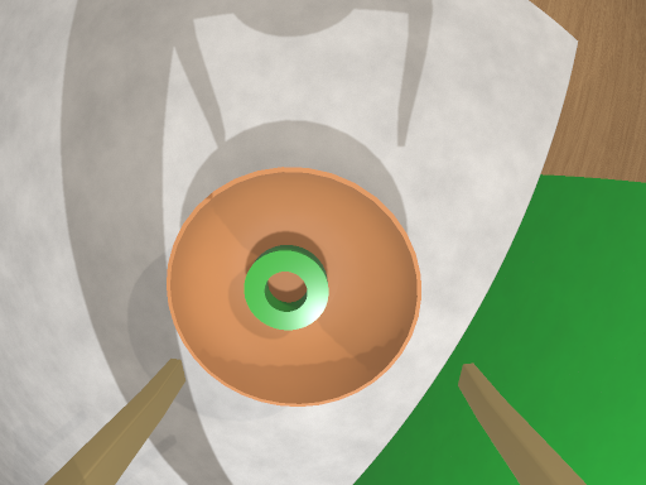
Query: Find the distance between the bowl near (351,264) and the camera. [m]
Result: roughly 0.252 m
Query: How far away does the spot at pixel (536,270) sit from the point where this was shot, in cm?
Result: roughly 61.8 cm
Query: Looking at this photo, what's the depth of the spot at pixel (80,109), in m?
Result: roughly 0.223 m
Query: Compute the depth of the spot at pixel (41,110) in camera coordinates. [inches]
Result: roughly 8.7 in
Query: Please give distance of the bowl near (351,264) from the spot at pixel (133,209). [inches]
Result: roughly 7.5 in
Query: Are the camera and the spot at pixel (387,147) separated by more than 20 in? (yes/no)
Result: no
